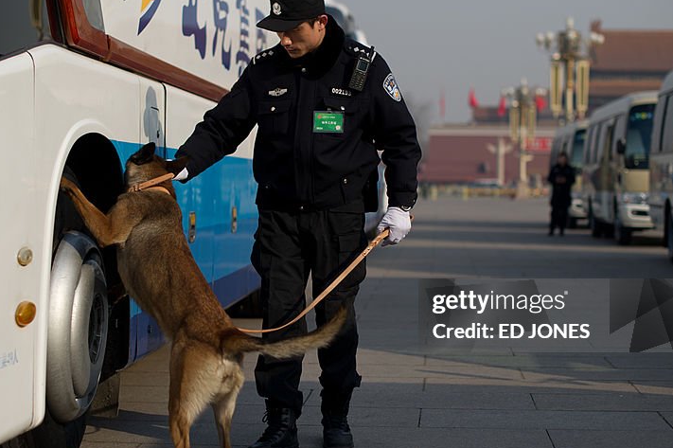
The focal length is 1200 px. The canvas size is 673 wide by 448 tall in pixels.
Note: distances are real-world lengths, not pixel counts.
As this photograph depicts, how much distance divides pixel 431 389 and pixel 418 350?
5.73 ft

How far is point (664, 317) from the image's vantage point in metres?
10.9

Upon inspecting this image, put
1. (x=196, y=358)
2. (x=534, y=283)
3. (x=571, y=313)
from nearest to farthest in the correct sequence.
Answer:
(x=196, y=358)
(x=571, y=313)
(x=534, y=283)

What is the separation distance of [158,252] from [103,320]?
58cm

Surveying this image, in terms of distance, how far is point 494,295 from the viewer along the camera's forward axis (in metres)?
12.7

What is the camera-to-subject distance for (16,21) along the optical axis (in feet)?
13.9

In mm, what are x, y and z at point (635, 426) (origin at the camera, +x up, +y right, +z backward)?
(-1024, 1513, -6105)

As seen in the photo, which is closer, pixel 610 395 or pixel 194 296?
pixel 194 296

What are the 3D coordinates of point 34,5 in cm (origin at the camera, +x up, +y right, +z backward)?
(81, -113, -445)

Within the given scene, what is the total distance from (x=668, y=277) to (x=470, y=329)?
256 inches

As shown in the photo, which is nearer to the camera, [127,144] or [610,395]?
[127,144]

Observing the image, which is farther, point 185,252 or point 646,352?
point 646,352

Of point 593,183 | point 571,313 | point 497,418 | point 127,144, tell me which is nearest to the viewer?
point 127,144

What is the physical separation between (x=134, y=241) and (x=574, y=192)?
31.0m

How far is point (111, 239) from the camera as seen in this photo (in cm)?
469

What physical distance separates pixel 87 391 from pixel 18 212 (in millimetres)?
1097

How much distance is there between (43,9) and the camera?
454 centimetres

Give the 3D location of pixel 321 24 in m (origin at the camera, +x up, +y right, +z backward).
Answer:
(0.89, -0.07, -5.33)

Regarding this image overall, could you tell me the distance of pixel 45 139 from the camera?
169 inches

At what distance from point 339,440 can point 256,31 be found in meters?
5.13

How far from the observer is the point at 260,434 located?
5.97 metres

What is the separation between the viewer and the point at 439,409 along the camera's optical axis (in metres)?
6.61

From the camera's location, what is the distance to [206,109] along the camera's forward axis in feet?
24.5
